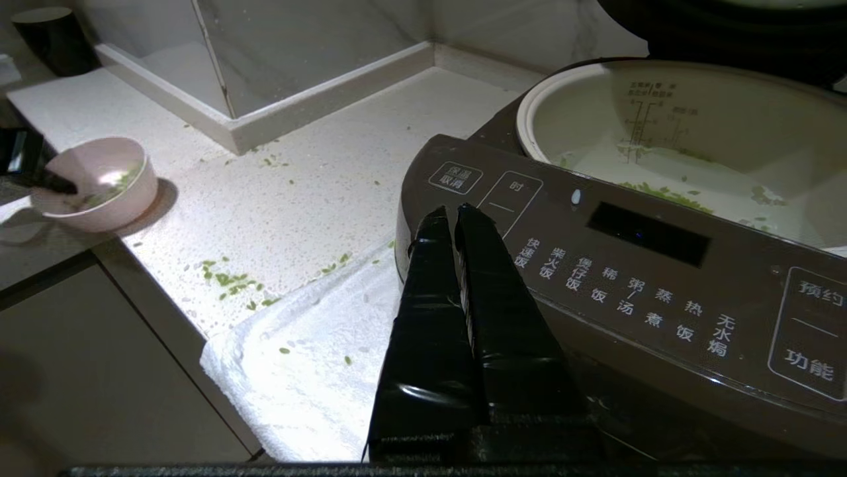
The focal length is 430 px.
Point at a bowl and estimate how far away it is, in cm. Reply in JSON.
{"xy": [100, 179], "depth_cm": 53.0}
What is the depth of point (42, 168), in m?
0.474
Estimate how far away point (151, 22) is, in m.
0.572
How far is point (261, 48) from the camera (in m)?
0.550
